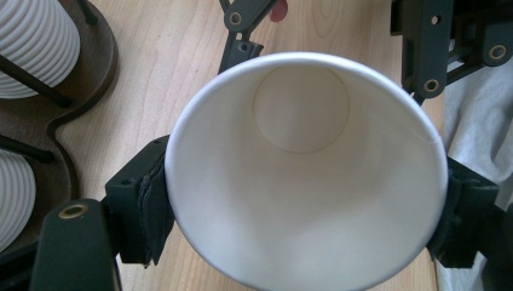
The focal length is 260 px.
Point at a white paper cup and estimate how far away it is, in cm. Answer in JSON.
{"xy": [306, 166], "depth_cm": 12.7}
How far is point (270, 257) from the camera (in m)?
0.087
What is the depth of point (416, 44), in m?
0.094
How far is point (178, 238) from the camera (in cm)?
17.6
